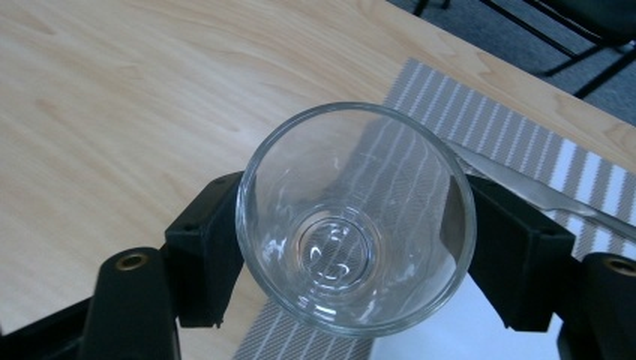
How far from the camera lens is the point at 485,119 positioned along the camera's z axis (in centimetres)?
28.1

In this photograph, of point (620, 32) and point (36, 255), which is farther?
point (620, 32)

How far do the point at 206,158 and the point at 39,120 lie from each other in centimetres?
12.8

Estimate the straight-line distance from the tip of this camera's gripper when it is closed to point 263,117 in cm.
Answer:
16.8

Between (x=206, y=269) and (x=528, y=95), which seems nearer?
(x=206, y=269)

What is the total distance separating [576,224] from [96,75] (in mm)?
401

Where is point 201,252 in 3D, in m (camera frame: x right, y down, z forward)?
(-0.025, 0.016, 0.071)

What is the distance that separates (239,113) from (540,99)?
0.879 ft

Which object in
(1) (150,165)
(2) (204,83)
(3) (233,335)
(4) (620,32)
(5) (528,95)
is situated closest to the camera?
(3) (233,335)

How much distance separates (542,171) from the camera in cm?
26.9

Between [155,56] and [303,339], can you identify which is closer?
[303,339]

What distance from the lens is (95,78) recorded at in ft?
0.850

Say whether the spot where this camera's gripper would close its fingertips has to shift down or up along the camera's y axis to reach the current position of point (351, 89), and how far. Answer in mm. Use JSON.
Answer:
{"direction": "up", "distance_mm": 84}

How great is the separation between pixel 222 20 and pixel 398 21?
0.162 meters

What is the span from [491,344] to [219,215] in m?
0.224

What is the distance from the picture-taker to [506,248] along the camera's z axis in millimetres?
77

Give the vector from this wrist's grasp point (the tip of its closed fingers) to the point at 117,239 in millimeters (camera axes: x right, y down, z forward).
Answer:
(-145, 34, 109)

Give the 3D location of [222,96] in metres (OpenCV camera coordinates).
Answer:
(-0.077, -0.067, 0.264)

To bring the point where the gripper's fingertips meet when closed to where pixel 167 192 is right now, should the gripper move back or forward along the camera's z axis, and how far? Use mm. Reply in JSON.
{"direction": "forward", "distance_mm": 123}

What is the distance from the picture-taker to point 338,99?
0.273 m

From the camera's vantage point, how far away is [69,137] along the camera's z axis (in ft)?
0.793

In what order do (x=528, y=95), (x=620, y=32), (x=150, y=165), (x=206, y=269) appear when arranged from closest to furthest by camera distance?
(x=206, y=269)
(x=150, y=165)
(x=528, y=95)
(x=620, y=32)

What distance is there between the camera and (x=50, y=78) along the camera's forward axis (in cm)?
25.5

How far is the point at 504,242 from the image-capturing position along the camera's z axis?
7.8cm

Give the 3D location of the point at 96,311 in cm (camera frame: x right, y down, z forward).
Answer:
(-3.8, 2.2, 5.5)

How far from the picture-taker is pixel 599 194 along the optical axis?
0.877ft

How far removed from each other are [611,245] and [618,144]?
0.313 feet
